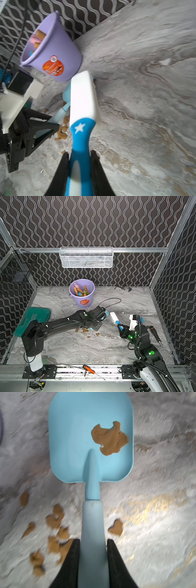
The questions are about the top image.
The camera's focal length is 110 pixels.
Q1. How far is the white-headed brush at x=83, y=101 located from the lavender bucket at x=56, y=55?
A1. About 29.5cm, straight-line.

Q2. Has the white-headed brush at x=83, y=101 got more than 20cm of space between it and the camera?
A2. No.

Q3. How far is point x=142, y=109 from where the picture was taken?
A3. It's 27.3cm away.

Q4. depth from camera for point x=73, y=117
A4. It's 12.1cm away.

Q5. is the camera less than 80cm away from the lavender bucket at x=56, y=55
A5. Yes.

Q6. Could you tell me how far apart point x=73, y=117 and point x=85, y=183 really are?
A6. Around 6.3cm, point to point.

Q7. What distance separates point x=49, y=85 from the camera?
A7. It's roughly 54.6cm from the lens.

Q8. Depth check: is point x=83, y=156 in front of point x=153, y=148 from the camera's point of view?
A8. Yes.

